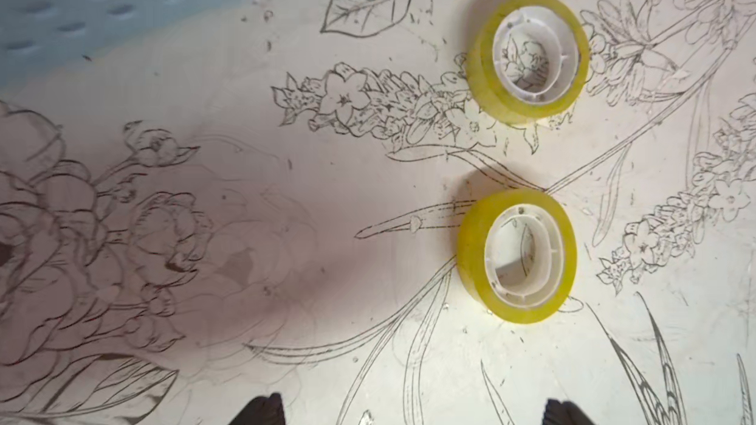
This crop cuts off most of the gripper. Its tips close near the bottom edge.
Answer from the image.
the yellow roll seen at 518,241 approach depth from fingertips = 8.3 cm
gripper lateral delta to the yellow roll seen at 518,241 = 4.3 cm to the right
